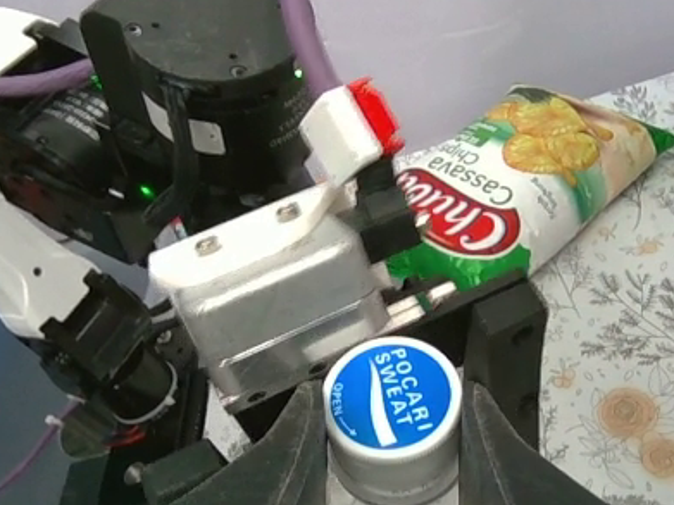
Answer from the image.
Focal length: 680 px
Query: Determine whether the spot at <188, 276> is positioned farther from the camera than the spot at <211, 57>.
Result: No.
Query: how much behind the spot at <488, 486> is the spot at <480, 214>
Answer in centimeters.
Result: 42.7
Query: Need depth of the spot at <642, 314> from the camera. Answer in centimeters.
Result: 48.9
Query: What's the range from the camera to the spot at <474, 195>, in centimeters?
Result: 52.6
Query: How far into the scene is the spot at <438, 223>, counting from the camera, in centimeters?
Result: 52.1
